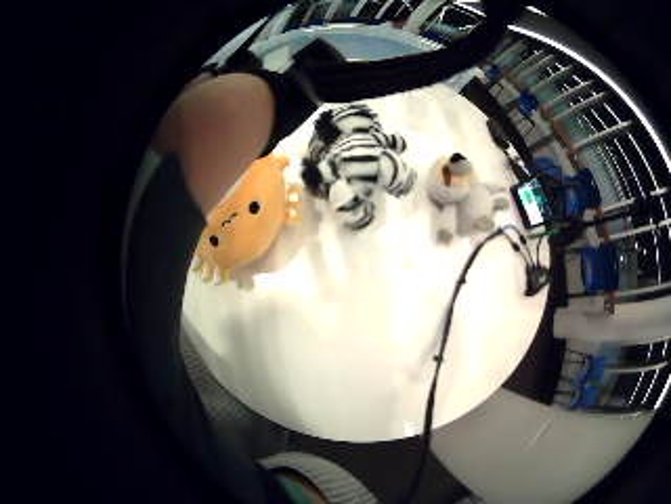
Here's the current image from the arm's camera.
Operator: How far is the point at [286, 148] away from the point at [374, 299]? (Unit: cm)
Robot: 27.8 cm or so.
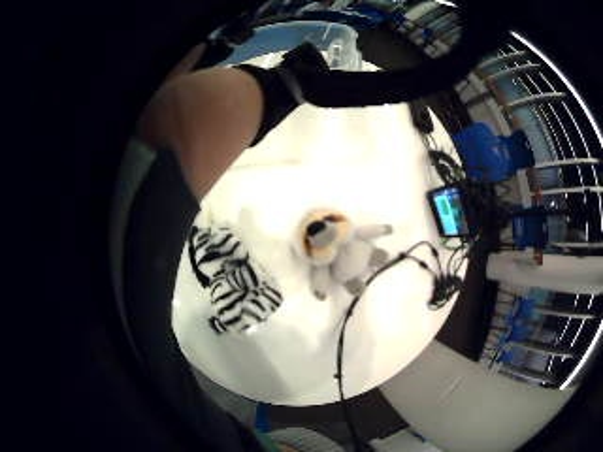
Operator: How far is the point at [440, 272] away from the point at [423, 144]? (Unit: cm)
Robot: 35.3 cm or so.
